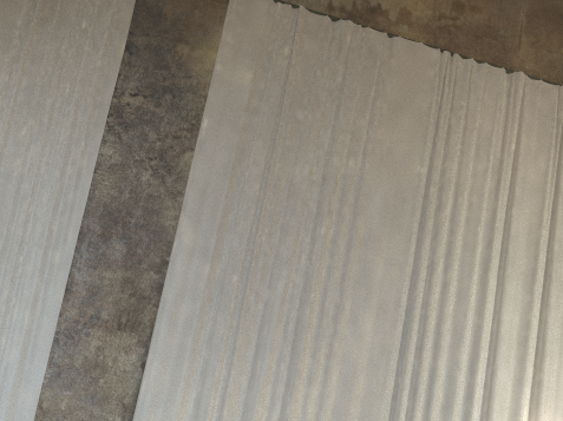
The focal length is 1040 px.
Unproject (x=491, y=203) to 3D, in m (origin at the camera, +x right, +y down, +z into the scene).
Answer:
(2.38, -0.09, 11.90)

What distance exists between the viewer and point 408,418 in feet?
34.8

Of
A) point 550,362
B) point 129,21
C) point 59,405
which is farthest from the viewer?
point 129,21

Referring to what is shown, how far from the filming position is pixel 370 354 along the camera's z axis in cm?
1084

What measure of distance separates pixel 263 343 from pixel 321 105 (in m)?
2.87

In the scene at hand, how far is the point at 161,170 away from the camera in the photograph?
37.6 ft

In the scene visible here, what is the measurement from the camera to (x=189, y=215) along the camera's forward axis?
36.4ft

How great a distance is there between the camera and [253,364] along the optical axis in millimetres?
10592

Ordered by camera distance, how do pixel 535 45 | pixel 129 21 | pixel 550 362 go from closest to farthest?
pixel 550 362 → pixel 129 21 → pixel 535 45

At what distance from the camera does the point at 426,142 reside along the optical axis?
12.0 meters

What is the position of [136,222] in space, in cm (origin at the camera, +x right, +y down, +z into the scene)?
(-150, 14, 1115)

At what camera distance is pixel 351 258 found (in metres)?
11.2

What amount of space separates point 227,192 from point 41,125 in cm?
196

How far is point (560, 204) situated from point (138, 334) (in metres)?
5.04

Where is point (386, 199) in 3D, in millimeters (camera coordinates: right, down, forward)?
(1158, -116, 11630)

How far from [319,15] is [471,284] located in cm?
354

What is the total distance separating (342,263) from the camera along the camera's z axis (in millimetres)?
11240

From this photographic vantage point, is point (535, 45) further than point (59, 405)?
Yes

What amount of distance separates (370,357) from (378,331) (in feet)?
1.01

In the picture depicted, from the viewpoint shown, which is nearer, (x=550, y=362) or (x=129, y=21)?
(x=550, y=362)

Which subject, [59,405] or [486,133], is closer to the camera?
[59,405]

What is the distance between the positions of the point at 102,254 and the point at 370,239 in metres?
2.82

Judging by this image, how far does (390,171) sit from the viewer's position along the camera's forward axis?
11797mm
